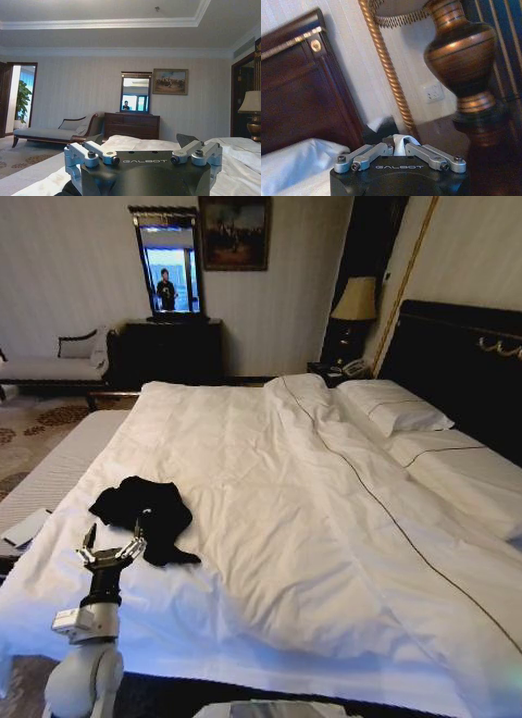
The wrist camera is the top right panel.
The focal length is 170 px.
Of the point at (358,74) and the bronze table lamp located at (461,60), which one is farther from the camera? Answer: the point at (358,74)
which is nearer, the point at (289,119) or the point at (371,126) Answer: the point at (371,126)
Can you see whether the point at (368,138) or the point at (413,81) is farther from the camera? Answer: the point at (413,81)
